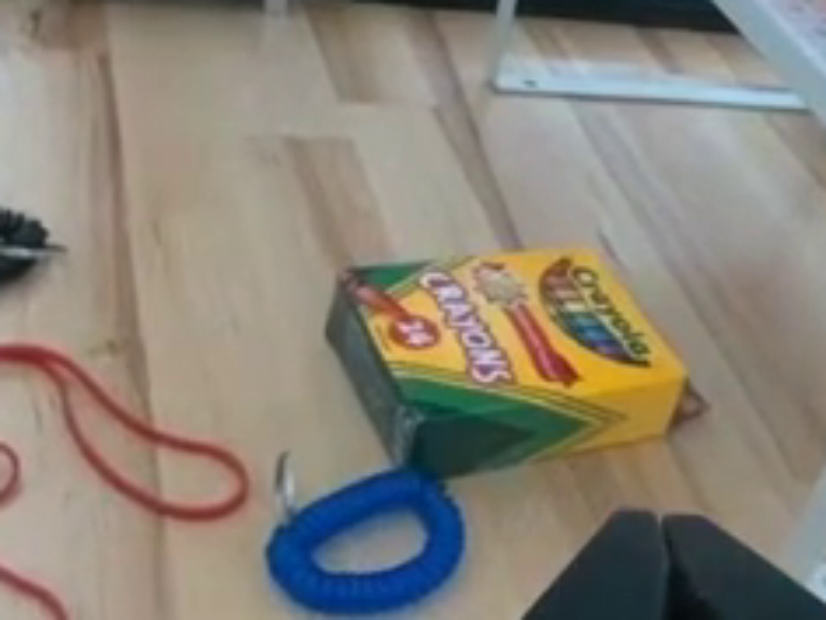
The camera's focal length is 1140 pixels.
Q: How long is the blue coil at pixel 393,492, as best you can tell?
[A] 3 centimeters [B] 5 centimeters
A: [B]
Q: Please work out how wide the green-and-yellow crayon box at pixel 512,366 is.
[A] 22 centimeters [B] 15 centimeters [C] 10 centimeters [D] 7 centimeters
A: [C]
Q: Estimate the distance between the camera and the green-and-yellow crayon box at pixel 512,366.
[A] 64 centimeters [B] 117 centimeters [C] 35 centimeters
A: [C]
